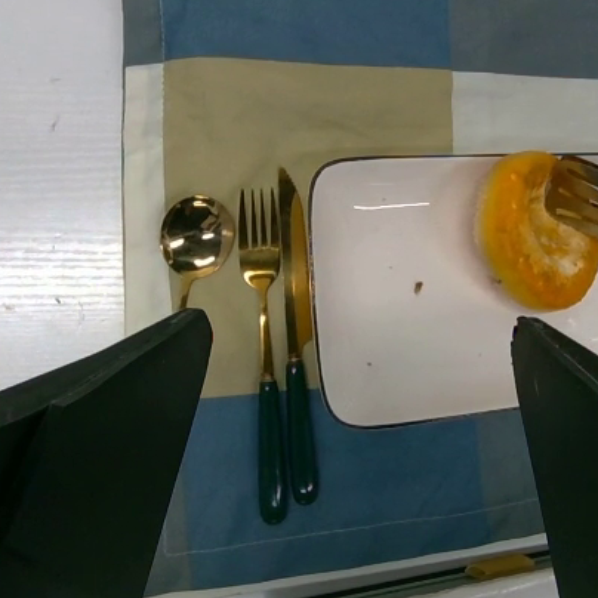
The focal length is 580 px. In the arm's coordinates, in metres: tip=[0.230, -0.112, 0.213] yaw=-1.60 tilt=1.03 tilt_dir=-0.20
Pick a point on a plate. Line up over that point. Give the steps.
Plate: pixel (395, 330)
Spot straight below the gripper: (280, 329)
Gap right in the image ≈ 0.069 m
Gap up in the image ≈ -0.001 m
Image right, in the arm's axes = (cos(yaw), sin(yaw)) = (cos(-1.60), sin(-1.60)) = (-0.029, -1.000)
Image up, in the arm's axes = (-sin(yaw), cos(yaw)) = (1.000, -0.029)
Move = gap right · image right + gap up · image up = 0.069 · (-0.029, -1.000) + (-0.001) · (1.000, -0.029) = (-0.003, -0.069) m
New position = tip + move = (0.230, -0.112) + (-0.003, -0.069) = (0.227, -0.181) m
Length of the move = √((-0.003)² + (-0.069)²) = 0.069 m
Lined up before the move (within 0.02 m)? 0.069 ≥ 0.02, so no
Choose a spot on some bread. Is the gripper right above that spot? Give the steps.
Bread: pixel (542, 234)
Spot straight below the gripper: (280, 329)
Gap right in the image ≈ 0.143 m
Gap up in the image ≈ 0.055 m
Image right, in the arm's axes = (cos(yaw), sin(yaw)) = (cos(-1.60), sin(-1.60)) = (-0.029, -1.000)
Image up, in the arm's axes = (-sin(yaw), cos(yaw)) = (1.000, -0.029)
Move = gap right · image right + gap up · image up = 0.143 · (-0.029, -1.000) + 0.055 · (1.000, -0.029) = (0.051, -0.145) m
New position = tip + move = (0.230, -0.112) + (0.051, -0.145) = (0.281, -0.257) m
Length of the move = √(0.051² + (-0.145)²) = 0.154 m
Lined up (within 0.02 m)? 0.154 ≥ 0.02, so no
